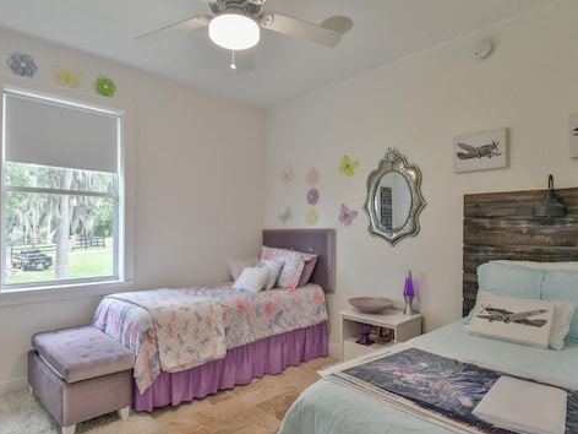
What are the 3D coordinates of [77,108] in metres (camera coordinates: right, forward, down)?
(-1.82, 3.19, -0.93)

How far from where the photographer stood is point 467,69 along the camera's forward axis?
116 inches

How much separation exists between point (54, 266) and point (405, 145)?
3.17m

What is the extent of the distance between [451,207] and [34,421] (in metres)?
3.31

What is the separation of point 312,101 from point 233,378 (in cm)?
287

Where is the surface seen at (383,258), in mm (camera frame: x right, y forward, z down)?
(853, 3397, 375)

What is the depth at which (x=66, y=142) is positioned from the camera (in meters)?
3.12

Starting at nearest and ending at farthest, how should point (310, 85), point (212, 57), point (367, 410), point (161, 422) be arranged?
point (367, 410)
point (161, 422)
point (212, 57)
point (310, 85)

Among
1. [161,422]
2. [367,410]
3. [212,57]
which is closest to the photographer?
[367,410]

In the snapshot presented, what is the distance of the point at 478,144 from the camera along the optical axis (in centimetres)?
284

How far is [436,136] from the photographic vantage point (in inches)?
122

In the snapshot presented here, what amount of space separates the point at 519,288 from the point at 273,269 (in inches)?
81.3

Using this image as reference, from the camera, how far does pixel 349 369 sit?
5.12ft

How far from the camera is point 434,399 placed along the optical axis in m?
1.30

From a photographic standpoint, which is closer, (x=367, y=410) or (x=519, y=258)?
(x=367, y=410)

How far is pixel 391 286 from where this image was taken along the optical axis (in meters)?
3.34

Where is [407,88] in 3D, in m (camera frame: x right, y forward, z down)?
(1.01, 3.31, -1.10)

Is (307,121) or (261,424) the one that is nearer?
(261,424)

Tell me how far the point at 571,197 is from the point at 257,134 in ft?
10.4

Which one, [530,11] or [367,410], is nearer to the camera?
[367,410]

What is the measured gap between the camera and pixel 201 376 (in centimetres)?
276

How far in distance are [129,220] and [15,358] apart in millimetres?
1387

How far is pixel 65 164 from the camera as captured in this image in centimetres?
311
